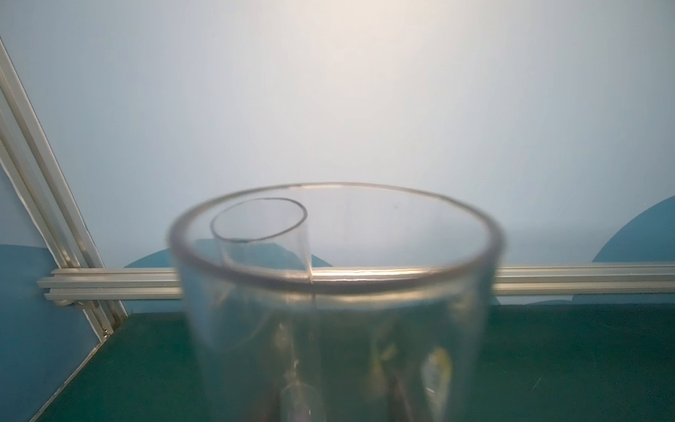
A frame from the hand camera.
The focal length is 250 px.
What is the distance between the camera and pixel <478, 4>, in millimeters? 273 mm
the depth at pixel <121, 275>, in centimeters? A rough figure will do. 31 cm
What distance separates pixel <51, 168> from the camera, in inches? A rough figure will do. 12 in
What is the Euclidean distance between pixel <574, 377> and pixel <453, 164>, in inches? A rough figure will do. 11 in
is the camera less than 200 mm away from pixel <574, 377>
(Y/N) N
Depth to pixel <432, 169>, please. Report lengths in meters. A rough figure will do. 0.33 m
